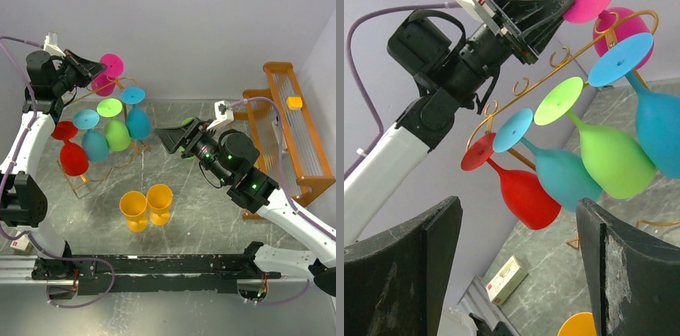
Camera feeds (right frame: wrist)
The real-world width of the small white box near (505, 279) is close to 2.4 inches.
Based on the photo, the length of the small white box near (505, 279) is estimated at 4.6 inches.
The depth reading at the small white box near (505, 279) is 26.7 inches.
